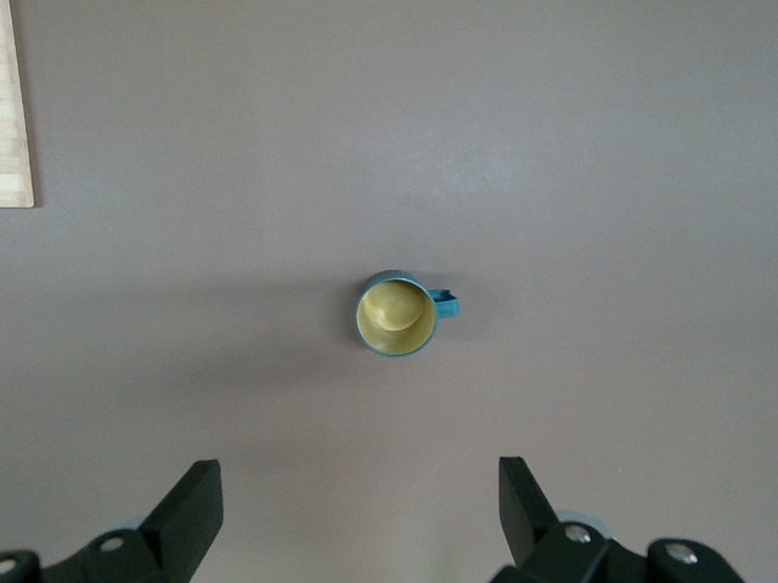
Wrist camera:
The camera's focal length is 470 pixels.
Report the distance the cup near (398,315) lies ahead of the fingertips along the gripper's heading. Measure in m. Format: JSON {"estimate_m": 0.382}
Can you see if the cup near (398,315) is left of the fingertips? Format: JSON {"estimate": false}
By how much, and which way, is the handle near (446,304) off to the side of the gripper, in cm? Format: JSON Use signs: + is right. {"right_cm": 7.0}
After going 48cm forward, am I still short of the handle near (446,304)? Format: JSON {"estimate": false}
